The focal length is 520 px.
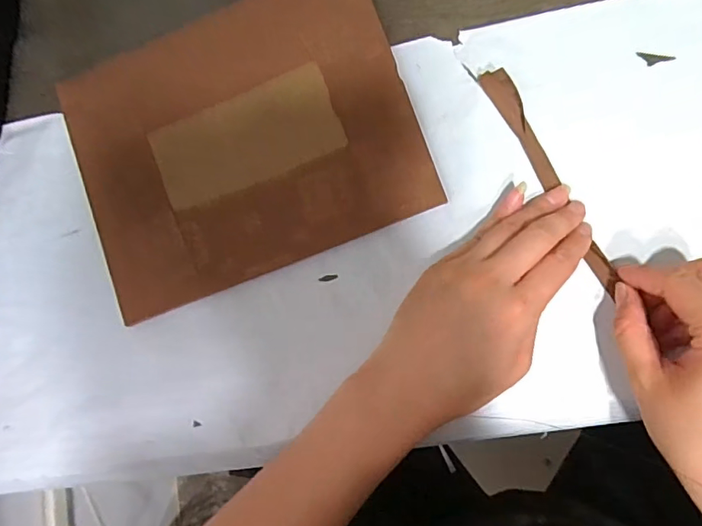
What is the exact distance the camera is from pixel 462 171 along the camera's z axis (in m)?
0.334

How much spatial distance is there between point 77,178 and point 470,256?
28.5cm

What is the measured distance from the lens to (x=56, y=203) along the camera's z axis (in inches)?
15.36

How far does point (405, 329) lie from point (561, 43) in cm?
20.8

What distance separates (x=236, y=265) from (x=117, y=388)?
0.113 m

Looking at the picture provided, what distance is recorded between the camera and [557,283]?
27.2 cm

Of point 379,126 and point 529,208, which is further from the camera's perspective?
point 379,126

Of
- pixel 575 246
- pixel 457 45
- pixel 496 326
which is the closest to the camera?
pixel 496 326

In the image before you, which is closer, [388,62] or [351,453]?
[351,453]

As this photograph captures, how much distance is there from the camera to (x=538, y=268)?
10.72 inches

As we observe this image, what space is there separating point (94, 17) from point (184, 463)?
0.334m

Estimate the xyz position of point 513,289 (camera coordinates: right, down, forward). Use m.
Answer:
(0.085, 0.014, 0.263)

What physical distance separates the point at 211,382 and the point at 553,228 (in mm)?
240

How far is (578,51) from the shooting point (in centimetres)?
32.6

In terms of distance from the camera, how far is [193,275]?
0.365m

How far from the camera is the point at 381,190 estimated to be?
0.347 meters

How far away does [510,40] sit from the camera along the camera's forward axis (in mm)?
338

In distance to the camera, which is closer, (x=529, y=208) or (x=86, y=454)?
(x=529, y=208)

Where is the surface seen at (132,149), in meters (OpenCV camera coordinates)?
(-0.150, -0.078, 0.386)

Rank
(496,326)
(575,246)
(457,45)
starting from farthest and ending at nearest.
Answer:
(457,45) > (575,246) > (496,326)

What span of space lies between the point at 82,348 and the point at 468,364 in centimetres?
26.5

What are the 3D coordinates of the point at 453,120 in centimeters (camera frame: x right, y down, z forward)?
(6.7, -9.1, 33.8)

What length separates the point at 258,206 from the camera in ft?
1.184
